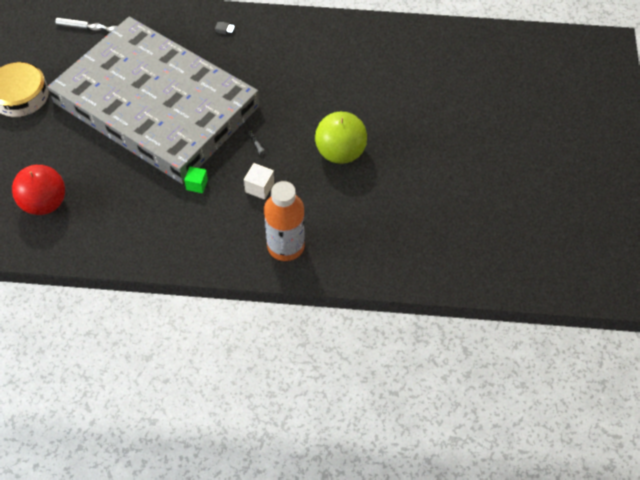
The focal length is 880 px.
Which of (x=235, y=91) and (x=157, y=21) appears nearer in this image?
(x=235, y=91)

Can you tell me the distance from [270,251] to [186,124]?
9.27 inches

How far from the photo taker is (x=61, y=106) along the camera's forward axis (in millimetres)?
1337

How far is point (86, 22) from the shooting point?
1417mm

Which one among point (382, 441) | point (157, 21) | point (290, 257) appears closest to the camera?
point (290, 257)

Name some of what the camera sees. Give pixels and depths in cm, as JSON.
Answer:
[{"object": "box", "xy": [155, 98], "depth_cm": 130.2}]

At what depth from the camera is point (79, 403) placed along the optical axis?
193.3 cm

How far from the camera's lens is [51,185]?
1.198m

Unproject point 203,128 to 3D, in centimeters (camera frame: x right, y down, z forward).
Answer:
(-16.9, -16.2, 127.4)

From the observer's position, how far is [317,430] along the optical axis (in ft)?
6.252

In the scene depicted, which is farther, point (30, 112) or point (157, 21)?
point (157, 21)

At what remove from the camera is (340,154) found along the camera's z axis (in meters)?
1.246

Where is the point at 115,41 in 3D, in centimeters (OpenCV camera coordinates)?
(-31.7, -30.8, 136.1)

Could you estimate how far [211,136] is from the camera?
126.6cm

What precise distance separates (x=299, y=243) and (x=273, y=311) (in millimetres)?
893

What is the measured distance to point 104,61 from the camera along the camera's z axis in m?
1.340

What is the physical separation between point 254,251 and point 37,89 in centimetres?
42.4

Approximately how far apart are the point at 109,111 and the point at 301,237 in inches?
14.10
